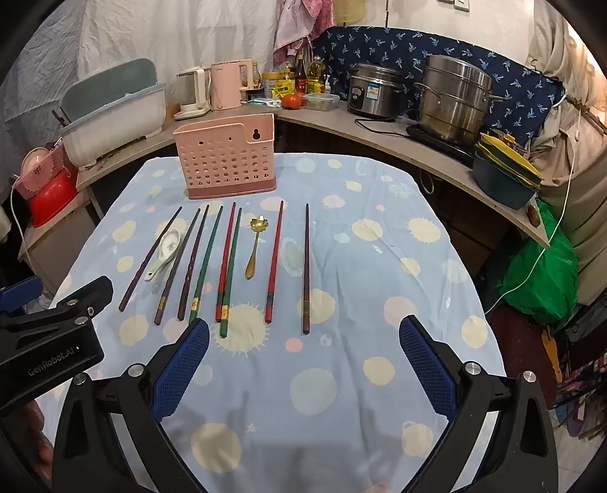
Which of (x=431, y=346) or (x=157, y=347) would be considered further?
(x=157, y=347)

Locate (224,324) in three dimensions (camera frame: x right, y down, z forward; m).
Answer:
(-0.092, 0.079, 0.250)

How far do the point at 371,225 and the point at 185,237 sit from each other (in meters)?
0.31

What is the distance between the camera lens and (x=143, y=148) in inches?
20.84

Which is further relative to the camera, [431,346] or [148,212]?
[148,212]

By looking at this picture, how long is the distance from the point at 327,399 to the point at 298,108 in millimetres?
1097

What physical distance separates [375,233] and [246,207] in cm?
22.9

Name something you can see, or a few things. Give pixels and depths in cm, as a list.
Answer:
- pink perforated utensil holder (226, 157): 38.3 cm
- light blue dotted cloth (341, 379): 21.2 cm
- white ceramic spoon (165, 248): 32.9 cm
- steel pot (453, 101): 53.5 cm
- rice cooker (374, 93): 79.8 cm
- gold flower-shaped spoon (254, 244): 34.5 cm

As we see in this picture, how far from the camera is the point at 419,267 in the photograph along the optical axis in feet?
1.04

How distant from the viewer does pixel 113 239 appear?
33.2 cm

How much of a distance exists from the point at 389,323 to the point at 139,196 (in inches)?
21.90

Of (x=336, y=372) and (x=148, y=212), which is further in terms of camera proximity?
(x=148, y=212)

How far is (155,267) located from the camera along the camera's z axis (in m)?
0.28

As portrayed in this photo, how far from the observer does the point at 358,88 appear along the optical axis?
32.24 inches

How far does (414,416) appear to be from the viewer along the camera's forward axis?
0.579 feet

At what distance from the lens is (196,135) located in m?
0.34

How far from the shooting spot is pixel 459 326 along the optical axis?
24.9 centimetres

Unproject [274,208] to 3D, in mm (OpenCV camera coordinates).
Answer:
(-55, -83, 409)
